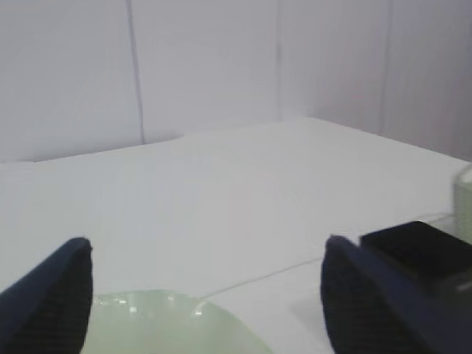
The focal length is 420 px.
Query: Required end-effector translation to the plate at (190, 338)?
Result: 9 mm to the left; 190 mm down; 168 mm forward
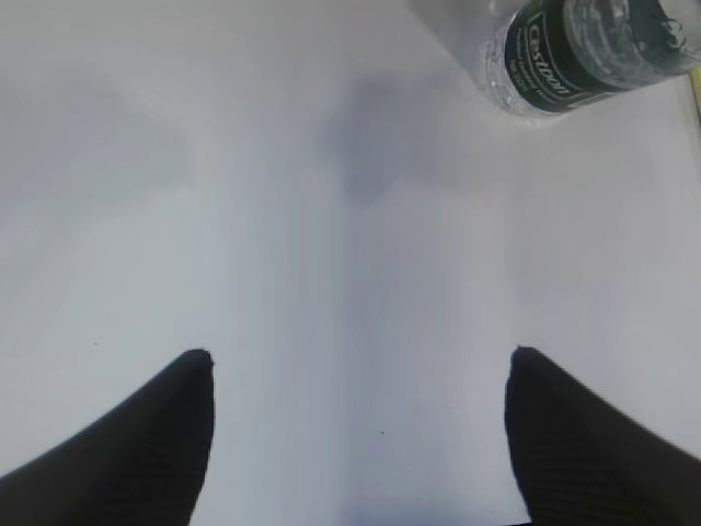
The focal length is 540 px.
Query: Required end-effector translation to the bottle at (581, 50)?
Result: 91 mm to the right; 67 mm up; 135 mm forward
